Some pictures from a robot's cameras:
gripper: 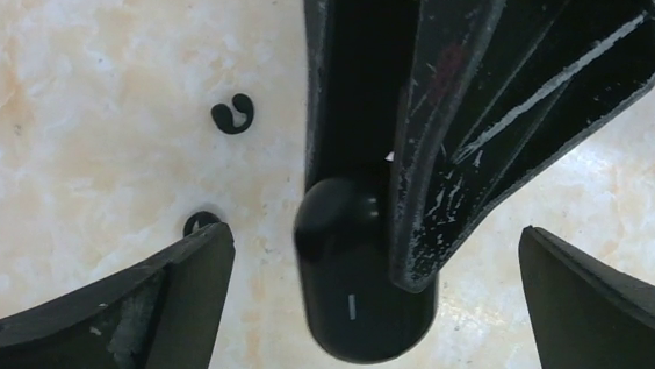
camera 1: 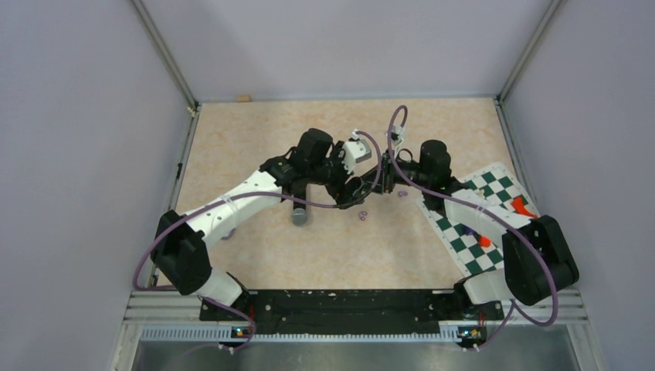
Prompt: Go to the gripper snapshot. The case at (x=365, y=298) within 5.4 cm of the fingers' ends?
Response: yes

